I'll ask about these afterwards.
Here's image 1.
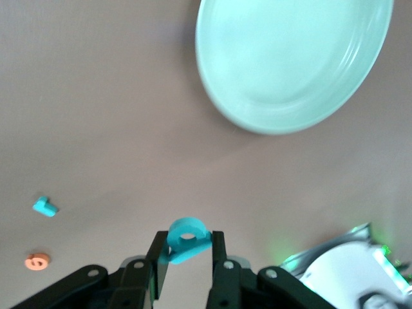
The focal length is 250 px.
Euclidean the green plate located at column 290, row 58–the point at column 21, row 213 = 37 cm
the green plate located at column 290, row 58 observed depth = 27 cm
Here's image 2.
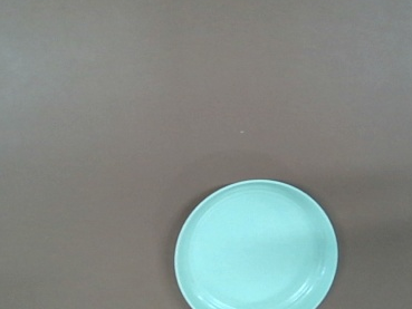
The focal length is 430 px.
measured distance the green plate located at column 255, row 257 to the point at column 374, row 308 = 18 cm
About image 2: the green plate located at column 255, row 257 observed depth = 53 cm
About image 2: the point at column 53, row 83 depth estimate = 50 cm
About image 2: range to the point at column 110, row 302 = 54 cm
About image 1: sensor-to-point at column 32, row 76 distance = 23 cm
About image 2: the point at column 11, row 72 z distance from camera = 50 cm
